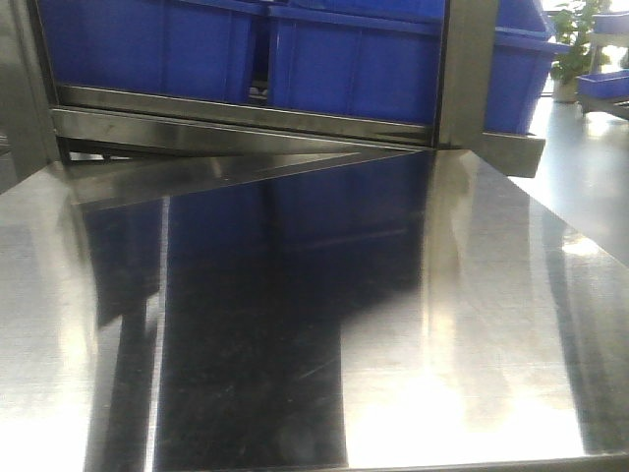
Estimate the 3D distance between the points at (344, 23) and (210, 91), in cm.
24.0
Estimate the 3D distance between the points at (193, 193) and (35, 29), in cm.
31.0
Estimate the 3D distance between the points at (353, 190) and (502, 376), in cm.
58.8
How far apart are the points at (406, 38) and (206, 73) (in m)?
0.32
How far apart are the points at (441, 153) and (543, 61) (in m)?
0.24
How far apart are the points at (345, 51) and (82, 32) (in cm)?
40.5
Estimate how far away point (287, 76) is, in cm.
76.7
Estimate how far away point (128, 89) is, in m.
0.78
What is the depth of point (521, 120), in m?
0.81
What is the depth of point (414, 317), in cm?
33.2
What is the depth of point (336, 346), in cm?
30.4
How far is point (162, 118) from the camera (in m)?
0.74
